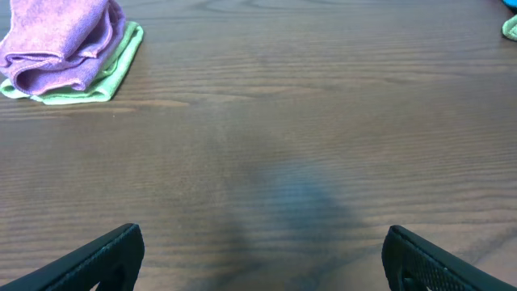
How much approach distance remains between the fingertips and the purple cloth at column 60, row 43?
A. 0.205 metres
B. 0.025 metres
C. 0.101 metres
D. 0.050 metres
A
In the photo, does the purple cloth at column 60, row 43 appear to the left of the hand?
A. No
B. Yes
B
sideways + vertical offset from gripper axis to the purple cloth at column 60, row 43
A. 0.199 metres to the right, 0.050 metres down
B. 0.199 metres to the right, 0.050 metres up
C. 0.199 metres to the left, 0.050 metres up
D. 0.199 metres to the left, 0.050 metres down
C
